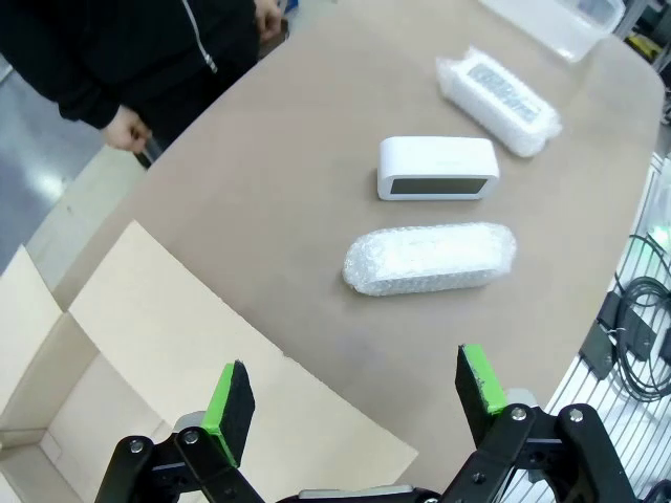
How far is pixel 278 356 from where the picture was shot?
304mm

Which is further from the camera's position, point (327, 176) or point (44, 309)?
point (327, 176)

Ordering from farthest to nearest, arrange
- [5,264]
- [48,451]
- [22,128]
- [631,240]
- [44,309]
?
[22,128]
[5,264]
[631,240]
[48,451]
[44,309]

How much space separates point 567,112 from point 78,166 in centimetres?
191.5

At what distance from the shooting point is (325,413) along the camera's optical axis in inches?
11.49

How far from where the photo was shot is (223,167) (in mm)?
471

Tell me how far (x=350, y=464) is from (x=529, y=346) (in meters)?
0.261

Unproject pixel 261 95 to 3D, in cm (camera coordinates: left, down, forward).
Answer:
(10.2, -22.5, 50.0)

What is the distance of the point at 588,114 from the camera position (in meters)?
0.488

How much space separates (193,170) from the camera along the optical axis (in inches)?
18.57

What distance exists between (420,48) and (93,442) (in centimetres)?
73.2

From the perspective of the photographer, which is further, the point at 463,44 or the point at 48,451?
the point at 463,44

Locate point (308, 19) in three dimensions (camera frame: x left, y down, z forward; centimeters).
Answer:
(12.8, -121.2, 169.6)

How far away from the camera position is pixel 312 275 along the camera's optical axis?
0.433 m

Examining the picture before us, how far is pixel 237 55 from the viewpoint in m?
0.604

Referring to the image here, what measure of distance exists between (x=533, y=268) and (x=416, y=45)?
0.375 m

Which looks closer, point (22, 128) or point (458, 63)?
point (458, 63)

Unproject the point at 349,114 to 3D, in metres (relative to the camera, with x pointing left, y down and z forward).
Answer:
(-0.021, -0.188, 0.487)

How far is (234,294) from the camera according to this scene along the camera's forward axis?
428mm

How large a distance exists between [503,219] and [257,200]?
30.9cm

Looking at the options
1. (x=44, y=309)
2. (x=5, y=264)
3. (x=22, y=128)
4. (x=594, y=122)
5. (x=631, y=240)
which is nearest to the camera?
(x=44, y=309)

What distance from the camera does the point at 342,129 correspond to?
0.482 meters

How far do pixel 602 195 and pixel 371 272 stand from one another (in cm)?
38.3
